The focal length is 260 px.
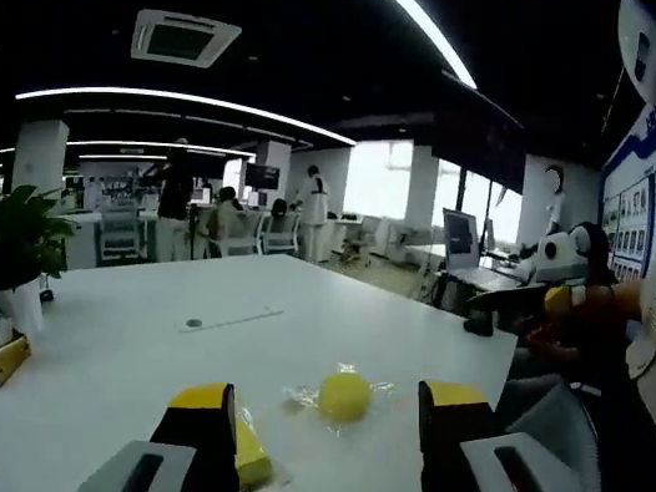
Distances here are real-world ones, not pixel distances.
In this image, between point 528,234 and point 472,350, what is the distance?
4.294 m

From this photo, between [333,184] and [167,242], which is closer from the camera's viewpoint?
[167,242]

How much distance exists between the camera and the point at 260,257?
1307mm

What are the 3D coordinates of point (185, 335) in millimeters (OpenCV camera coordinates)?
(-309, 189, 487)

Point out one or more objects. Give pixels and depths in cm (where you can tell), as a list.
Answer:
- round block (344, 396): 33.7 cm
- white table (110, 338): 39.2 cm
- squarer block (253, 452): 21.1 cm
- potted plant (4, 244)
- thin strip (235, 320): 60.2 cm

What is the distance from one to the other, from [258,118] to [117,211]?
3.931m

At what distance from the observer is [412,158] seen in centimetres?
516.0

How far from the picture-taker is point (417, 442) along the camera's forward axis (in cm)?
28.0

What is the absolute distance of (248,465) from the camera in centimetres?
19.6

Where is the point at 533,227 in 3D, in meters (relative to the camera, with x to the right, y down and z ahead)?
(3.472, -0.381, 3.484)

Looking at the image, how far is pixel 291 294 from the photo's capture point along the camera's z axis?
2.739 feet

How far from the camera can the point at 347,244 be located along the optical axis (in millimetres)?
4988

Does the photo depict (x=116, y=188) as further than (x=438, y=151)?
Yes

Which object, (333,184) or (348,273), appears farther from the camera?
(333,184)

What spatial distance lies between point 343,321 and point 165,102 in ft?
17.359

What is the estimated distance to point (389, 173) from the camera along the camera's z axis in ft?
18.030

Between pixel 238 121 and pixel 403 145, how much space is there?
12.079ft

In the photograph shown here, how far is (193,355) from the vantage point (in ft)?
1.398
